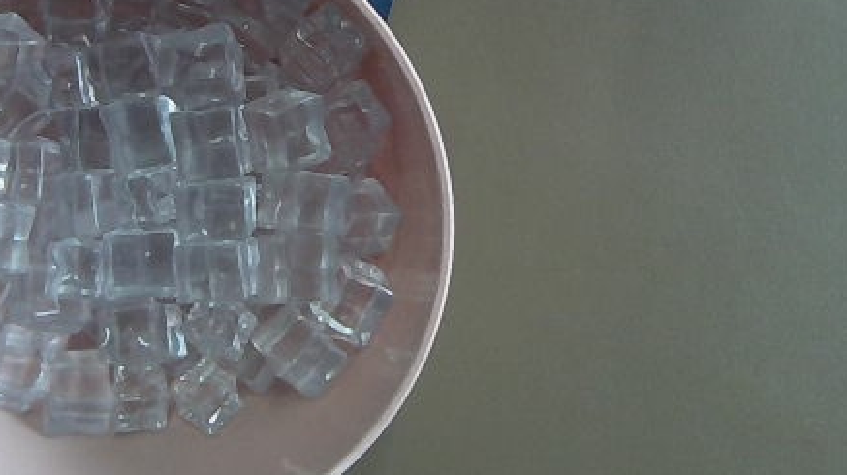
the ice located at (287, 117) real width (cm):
2.4
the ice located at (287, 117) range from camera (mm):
301
